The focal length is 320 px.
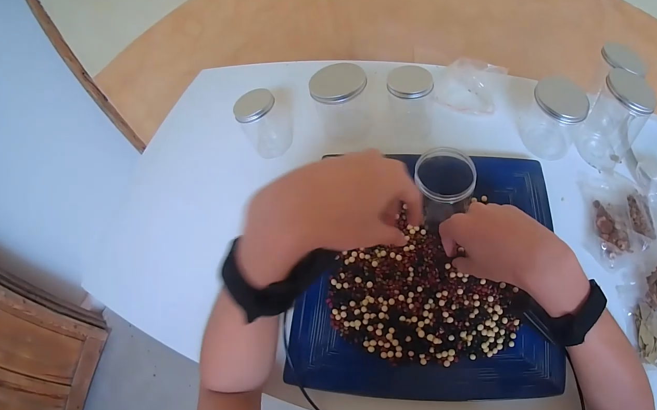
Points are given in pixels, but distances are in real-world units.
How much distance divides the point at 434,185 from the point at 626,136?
0.38 metres

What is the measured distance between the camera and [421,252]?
0.36m

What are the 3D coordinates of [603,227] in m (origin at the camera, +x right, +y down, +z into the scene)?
(0.359, 0.027, 0.306)

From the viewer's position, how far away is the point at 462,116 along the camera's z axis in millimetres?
462

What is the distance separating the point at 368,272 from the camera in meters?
0.36

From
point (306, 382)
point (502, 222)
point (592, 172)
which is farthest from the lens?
point (592, 172)

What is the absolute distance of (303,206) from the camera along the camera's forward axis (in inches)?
7.77

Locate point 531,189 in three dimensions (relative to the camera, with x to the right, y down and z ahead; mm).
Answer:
(264, -22, 361)

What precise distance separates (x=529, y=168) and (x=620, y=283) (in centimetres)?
21.0

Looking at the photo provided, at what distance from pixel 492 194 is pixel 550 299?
0.676 ft

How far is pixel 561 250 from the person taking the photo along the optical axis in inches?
8.17

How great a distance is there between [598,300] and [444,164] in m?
0.24

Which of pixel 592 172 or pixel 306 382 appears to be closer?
pixel 306 382

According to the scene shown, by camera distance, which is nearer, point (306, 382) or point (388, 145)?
point (306, 382)

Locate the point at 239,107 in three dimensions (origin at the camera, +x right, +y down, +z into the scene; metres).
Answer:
(-0.136, -0.144, 0.453)

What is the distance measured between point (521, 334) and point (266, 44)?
1.40m

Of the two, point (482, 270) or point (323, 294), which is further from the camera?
point (323, 294)

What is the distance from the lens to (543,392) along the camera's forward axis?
238 millimetres

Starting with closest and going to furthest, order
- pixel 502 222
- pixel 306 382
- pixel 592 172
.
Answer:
1. pixel 502 222
2. pixel 306 382
3. pixel 592 172

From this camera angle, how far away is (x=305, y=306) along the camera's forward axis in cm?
35.9

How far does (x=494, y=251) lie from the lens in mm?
249

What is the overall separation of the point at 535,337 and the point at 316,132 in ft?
1.43

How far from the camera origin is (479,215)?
0.886 feet
